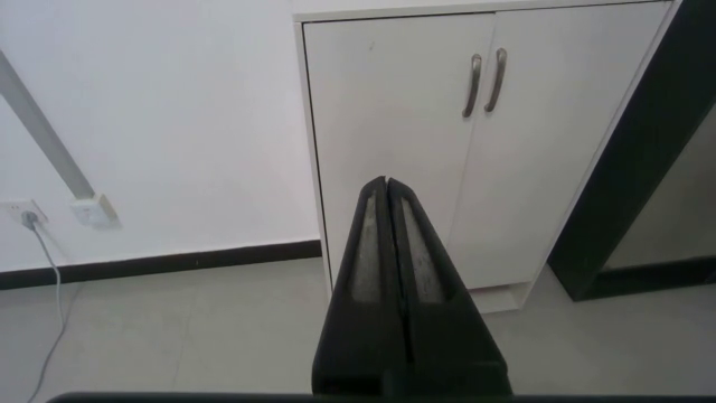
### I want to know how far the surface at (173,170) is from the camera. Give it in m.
0.805 m.

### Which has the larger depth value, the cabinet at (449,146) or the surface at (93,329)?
The surface at (93,329).

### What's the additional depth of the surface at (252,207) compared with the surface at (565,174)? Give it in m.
0.287 m.

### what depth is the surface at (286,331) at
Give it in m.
0.883 m.

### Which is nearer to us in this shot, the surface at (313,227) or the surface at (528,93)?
The surface at (528,93).

